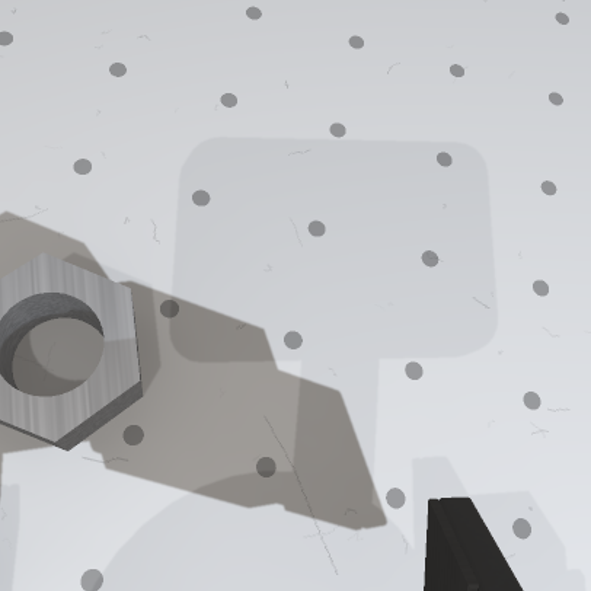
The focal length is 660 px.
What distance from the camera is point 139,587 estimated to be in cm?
12.7

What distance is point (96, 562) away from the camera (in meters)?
0.127

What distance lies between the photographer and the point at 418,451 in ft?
0.479

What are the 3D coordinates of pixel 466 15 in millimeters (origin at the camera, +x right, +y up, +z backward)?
(48, 79, -190)

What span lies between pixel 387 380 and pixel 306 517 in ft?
0.115

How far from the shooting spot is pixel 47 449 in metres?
0.132

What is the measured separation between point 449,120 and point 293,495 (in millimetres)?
105

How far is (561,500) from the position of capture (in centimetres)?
14.8

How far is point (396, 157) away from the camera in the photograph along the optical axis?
0.557ft

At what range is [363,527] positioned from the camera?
5.45 inches

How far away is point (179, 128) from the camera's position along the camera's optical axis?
0.161 m

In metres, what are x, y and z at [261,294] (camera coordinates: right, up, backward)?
(-0.008, 0.000, -0.151)
